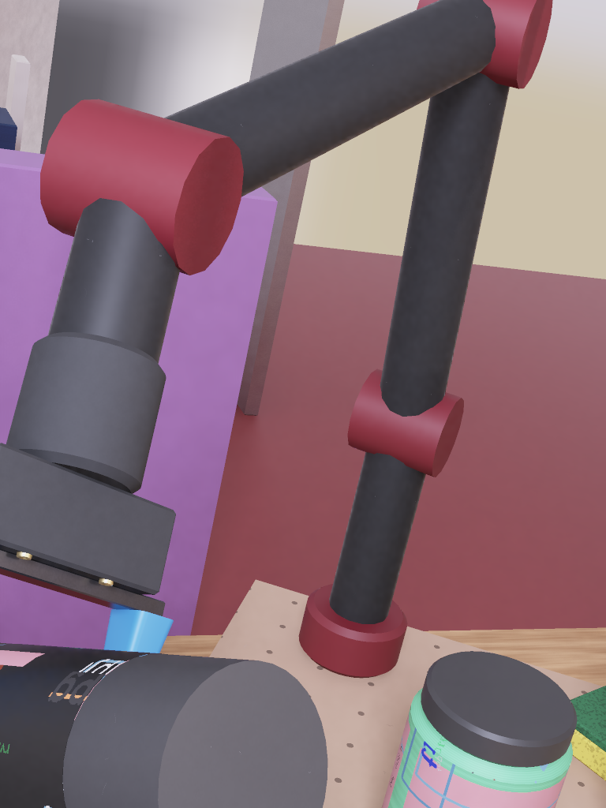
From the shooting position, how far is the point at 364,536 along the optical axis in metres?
0.778

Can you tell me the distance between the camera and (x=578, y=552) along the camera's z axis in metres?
3.077

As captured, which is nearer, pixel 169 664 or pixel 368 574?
pixel 169 664

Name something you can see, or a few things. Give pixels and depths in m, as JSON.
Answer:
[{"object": "jar", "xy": [484, 737], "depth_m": 0.542}]

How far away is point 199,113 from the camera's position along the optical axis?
0.469m

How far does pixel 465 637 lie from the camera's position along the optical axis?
2.891 feet

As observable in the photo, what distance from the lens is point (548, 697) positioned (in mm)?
578

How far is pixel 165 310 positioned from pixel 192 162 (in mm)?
54

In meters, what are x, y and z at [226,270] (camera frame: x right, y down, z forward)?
(-0.120, -0.211, 1.919)

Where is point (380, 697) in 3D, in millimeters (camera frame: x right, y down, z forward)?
(50, 190, 787)

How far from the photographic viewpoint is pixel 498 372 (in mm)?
4314

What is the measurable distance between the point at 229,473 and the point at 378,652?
230.1 cm

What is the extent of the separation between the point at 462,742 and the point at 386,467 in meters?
0.240

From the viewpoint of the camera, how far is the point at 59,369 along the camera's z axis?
41.1 centimetres

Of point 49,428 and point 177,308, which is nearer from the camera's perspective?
point 49,428

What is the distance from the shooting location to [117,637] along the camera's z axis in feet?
1.413

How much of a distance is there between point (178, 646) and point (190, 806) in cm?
50.1

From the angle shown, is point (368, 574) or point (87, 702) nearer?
point (87, 702)
